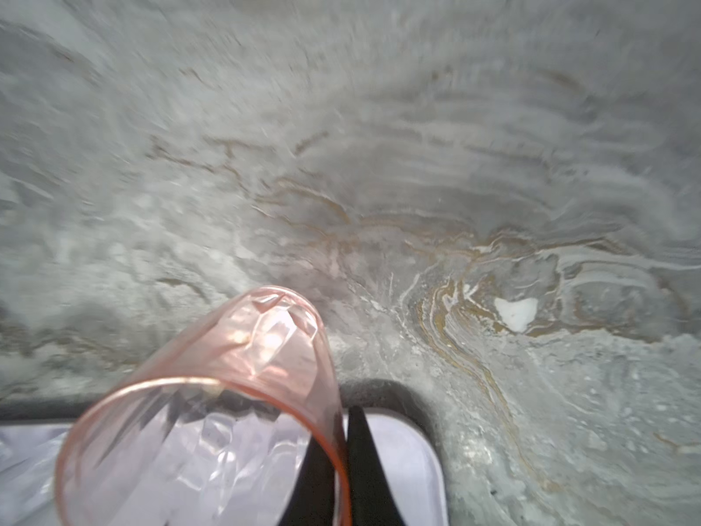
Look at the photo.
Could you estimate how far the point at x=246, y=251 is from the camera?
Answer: The depth is 7.2 in.
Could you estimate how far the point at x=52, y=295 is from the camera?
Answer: The depth is 8.1 in.
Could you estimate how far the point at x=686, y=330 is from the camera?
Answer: The depth is 6.0 in.
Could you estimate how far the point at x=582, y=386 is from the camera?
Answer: The depth is 6.3 in.
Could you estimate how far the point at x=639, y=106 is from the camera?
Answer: The depth is 5.9 in.
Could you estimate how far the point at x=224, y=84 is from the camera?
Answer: The depth is 7.0 in.
